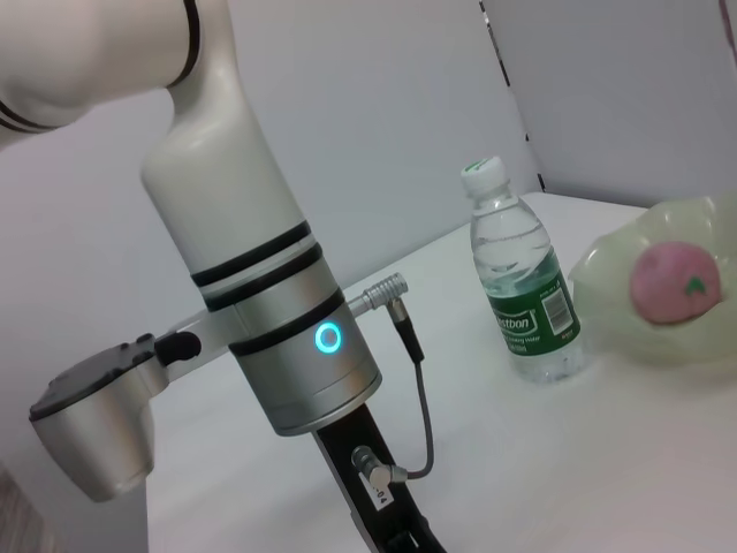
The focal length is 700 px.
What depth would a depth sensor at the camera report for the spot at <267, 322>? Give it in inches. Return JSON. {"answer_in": 12.6}
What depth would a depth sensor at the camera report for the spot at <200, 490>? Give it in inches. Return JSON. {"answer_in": 24.2}
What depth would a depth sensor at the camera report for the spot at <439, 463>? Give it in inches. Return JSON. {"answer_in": 20.1}
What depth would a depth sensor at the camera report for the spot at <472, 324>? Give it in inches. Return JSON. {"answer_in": 27.4}
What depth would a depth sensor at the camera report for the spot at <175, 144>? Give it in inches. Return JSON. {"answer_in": 12.2}
